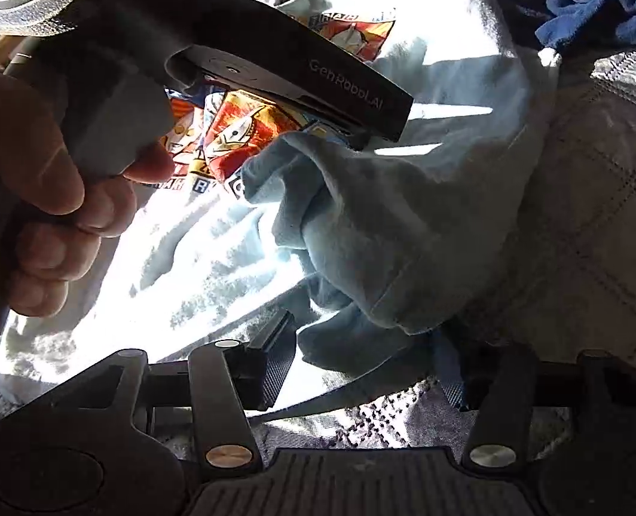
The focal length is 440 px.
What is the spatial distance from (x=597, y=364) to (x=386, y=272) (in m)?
0.07

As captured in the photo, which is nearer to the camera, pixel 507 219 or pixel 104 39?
pixel 104 39

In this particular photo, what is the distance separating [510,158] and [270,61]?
4.04 inches

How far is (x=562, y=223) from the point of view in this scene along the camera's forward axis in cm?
16.6

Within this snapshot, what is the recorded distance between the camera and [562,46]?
0.642ft

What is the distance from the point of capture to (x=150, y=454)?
5.8 cm

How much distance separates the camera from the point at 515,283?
16.2 cm

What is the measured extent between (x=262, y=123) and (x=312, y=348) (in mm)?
125

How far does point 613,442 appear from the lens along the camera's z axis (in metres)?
0.05

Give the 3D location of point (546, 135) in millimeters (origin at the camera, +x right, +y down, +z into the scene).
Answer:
(105, -56, 182)

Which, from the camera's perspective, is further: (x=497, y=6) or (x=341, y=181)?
(x=497, y=6)

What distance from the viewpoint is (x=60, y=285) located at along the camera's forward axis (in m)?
0.14

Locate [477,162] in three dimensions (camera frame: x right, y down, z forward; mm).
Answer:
(56, -34, 149)

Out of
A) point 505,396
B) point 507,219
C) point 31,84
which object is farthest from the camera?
point 507,219

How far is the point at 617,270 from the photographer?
0.485 feet

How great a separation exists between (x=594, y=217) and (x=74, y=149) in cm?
19.6

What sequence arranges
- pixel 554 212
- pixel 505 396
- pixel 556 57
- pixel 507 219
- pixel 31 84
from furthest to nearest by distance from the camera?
pixel 556 57 > pixel 554 212 > pixel 507 219 > pixel 31 84 > pixel 505 396

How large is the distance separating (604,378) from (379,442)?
9.6cm

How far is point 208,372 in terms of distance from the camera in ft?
0.28

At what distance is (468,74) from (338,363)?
0.16 meters

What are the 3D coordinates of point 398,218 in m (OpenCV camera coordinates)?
(0.025, -0.012, 0.135)

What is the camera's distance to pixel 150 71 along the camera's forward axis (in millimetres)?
130

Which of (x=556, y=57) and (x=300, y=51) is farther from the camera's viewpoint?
(x=556, y=57)
